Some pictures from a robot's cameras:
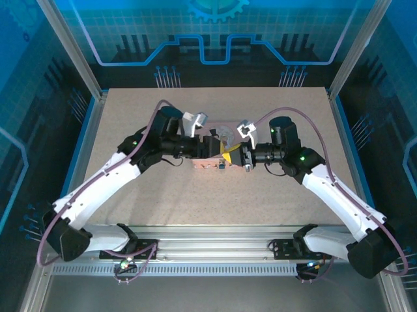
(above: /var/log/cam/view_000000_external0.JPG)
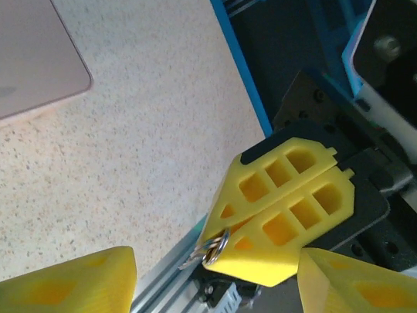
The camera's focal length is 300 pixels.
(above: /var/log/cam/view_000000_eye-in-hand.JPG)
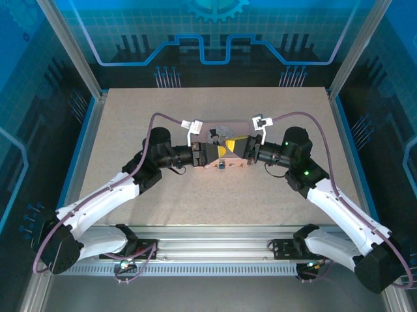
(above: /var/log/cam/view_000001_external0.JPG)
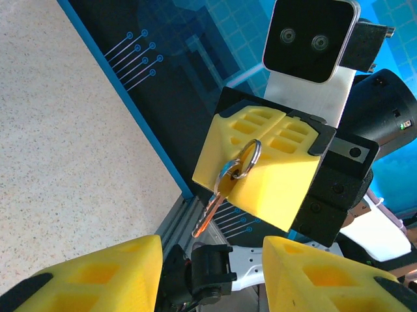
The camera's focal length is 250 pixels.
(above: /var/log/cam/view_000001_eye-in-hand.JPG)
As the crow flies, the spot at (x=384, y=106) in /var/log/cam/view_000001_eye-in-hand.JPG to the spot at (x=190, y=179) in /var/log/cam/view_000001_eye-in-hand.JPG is 61.2 cm.
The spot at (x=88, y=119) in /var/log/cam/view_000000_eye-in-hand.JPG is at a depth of 38.6 cm.
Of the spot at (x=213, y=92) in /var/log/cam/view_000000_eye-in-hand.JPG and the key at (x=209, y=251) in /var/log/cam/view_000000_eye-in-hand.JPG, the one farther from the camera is the spot at (x=213, y=92) in /var/log/cam/view_000000_eye-in-hand.JPG.
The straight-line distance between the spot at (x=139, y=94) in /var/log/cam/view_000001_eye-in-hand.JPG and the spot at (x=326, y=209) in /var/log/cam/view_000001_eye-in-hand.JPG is 65.8 cm.
